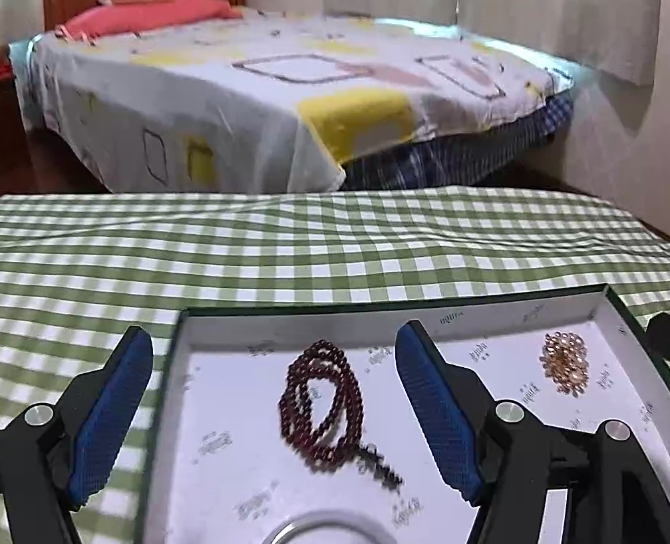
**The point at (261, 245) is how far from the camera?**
366 millimeters

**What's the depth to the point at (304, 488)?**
194 millimeters

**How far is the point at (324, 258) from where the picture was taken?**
352 millimeters

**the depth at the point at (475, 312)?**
278 millimeters

